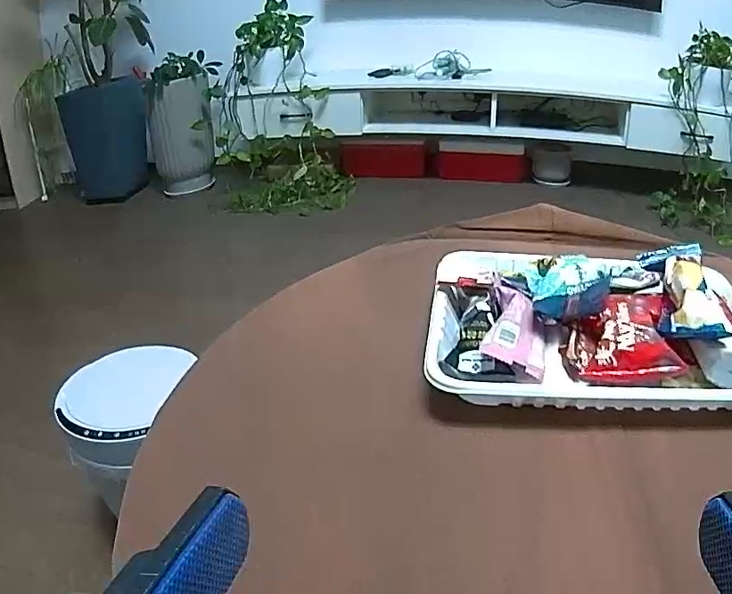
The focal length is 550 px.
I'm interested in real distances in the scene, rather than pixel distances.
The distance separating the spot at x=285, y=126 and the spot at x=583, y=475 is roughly 2.2 m.
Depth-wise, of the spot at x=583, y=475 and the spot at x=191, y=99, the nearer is the spot at x=583, y=475.
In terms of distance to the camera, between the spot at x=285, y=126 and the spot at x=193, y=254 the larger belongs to the spot at x=285, y=126.
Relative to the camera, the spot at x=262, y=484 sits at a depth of 0.3 m.
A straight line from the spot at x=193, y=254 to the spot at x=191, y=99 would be 0.8 m long.
